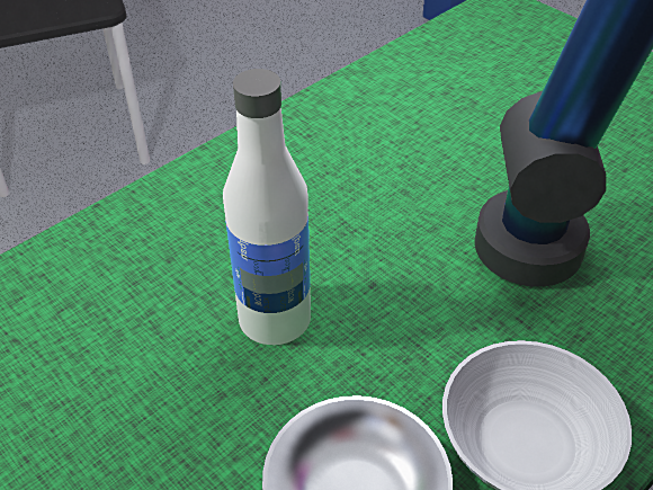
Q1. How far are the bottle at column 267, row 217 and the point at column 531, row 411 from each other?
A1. 24.4 centimeters

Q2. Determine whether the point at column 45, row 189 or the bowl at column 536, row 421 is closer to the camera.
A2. the bowl at column 536, row 421

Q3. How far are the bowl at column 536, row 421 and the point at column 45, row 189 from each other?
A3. 183.2 centimeters

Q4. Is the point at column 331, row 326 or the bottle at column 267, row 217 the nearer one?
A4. the bottle at column 267, row 217

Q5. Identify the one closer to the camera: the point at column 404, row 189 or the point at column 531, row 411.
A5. the point at column 531, row 411

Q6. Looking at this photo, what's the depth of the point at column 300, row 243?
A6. 58.8 centimeters

